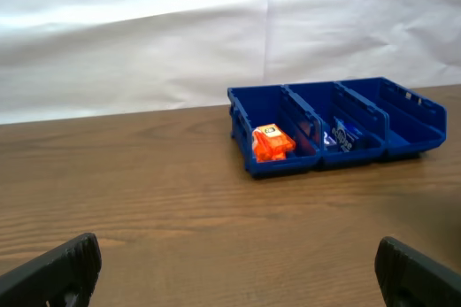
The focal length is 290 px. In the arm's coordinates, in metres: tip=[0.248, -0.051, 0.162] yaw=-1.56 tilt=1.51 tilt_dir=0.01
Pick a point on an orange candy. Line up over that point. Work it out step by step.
Orange candy: pixel (272, 143)
Going straight down, the gripper lands: below the picture
Gap right in the picture ~ 0.041 m
Gap up in the picture ~ 0.294 m
Picture right, in the arm's axes = (cos(yaw), sin(yaw)) = (cos(-1.56), sin(-1.56)) = (0.011, -1.000)
Picture up, in the arm's axes = (-sin(yaw), cos(yaw)) = (1.000, 0.011)
Move = gap right * picture right + gap up * picture up = 0.041 * (0.011, -1.000) + 0.294 * (1.000, 0.011) = (0.294, -0.038) m
Goal = tip + move = (0.248, -0.051) + (0.294, -0.038) = (0.542, -0.089) m
Length of the move = sqrt(0.294**2 + (-0.038)**2) = 0.296 m
Lined up before the move (within 0.02 m)? 0.296 >= 0.02, so no
